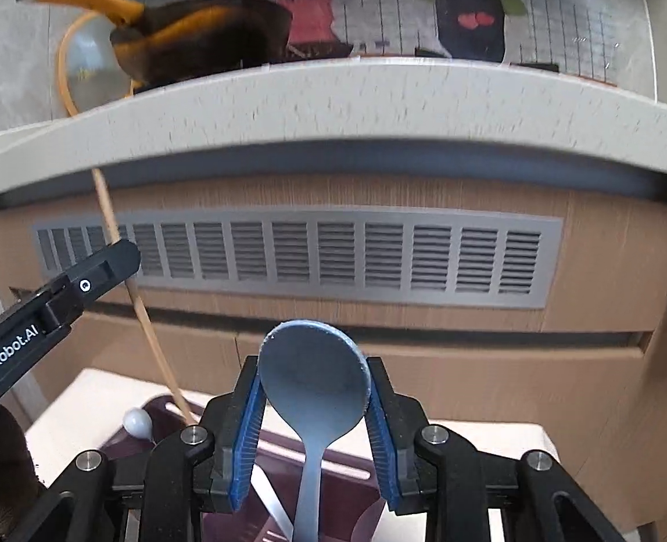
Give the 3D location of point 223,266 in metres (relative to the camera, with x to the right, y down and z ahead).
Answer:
(-0.099, -0.004, 0.311)

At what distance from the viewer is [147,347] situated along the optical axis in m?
0.38

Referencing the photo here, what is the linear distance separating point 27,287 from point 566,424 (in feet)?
2.44

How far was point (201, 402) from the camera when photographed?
371 mm

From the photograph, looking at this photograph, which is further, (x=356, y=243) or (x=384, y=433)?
(x=356, y=243)

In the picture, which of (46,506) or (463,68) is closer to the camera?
(46,506)

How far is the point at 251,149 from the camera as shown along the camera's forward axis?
0.872 ft

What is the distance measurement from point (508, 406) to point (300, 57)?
78.8cm

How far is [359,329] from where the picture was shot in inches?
12.68

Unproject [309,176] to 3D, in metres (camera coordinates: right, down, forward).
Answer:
(-0.018, -0.072, 0.267)

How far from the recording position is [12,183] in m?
0.29

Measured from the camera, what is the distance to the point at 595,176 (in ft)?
0.72

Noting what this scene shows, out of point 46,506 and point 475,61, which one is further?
point 475,61

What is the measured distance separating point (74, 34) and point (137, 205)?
565 millimetres

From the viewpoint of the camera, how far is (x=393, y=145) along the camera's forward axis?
247 millimetres

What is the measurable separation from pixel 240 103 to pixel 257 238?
0.371 feet

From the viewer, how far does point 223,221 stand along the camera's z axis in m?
0.29

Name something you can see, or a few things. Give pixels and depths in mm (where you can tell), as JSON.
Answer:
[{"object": "dark pan", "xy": [199, 38], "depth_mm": 392}, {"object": "grey vent grille", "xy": [315, 259], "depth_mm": 292}, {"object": "blue rice spoon", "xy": [315, 381], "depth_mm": 107}, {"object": "chopstick", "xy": [141, 311]}, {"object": "speckled counter", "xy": [315, 108], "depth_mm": 221}, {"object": "holder", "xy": [362, 514]}]
